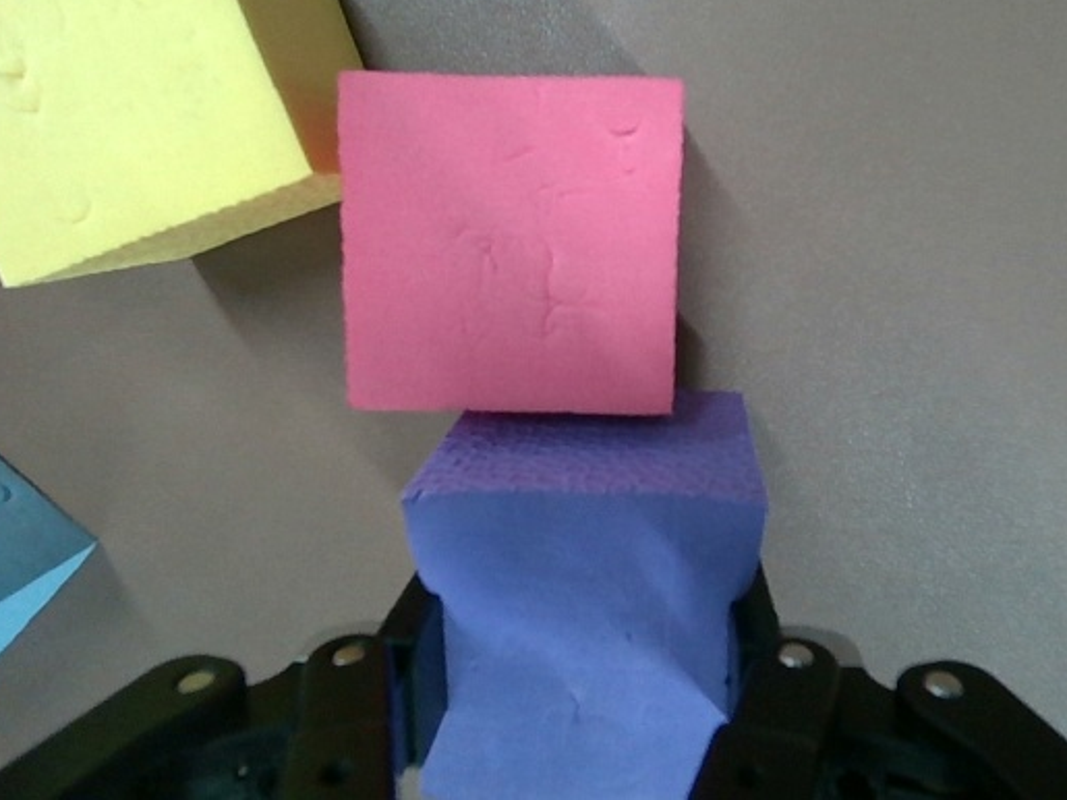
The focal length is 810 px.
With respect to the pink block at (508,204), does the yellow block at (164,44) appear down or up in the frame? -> Up.
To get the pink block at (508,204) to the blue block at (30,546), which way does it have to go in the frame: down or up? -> Down.
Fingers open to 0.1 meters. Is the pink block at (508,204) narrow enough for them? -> Yes.
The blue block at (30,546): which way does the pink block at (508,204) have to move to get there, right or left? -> Left.
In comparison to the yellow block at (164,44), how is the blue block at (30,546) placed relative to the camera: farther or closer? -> Farther.
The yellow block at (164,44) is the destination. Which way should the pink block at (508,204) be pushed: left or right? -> Left.
